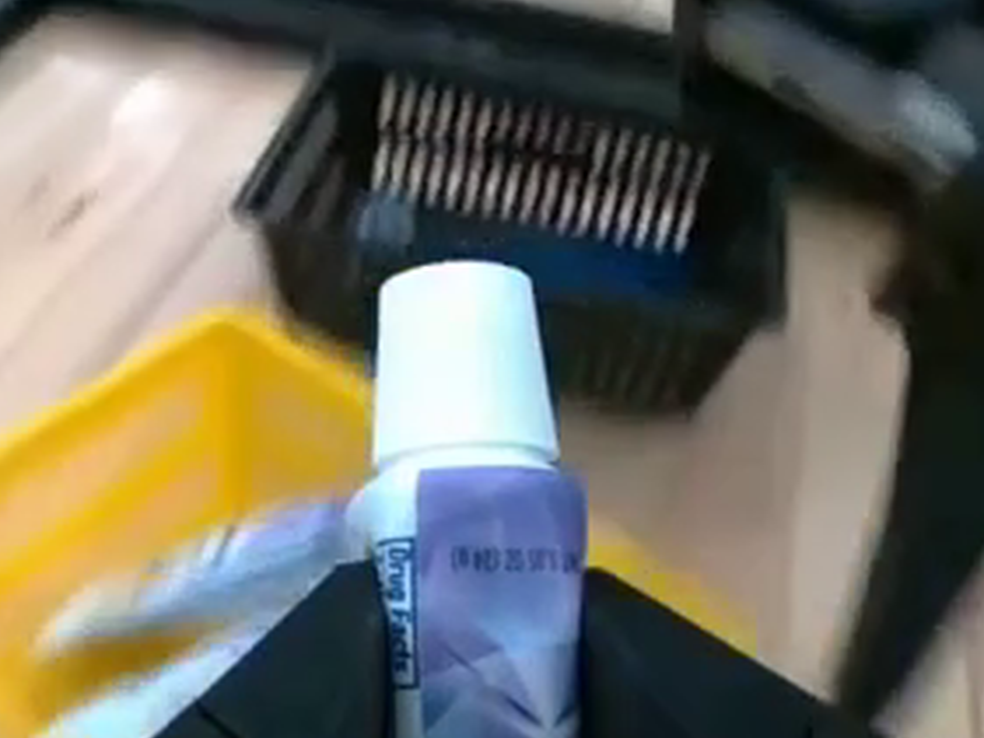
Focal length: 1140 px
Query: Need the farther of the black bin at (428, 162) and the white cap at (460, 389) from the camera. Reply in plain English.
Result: Measured from the camera, the farther of the black bin at (428, 162) and the white cap at (460, 389) is the black bin.
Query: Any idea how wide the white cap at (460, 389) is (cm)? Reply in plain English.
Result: To grasp the white cap at (460, 389), the gripper must open about 1.5 cm.
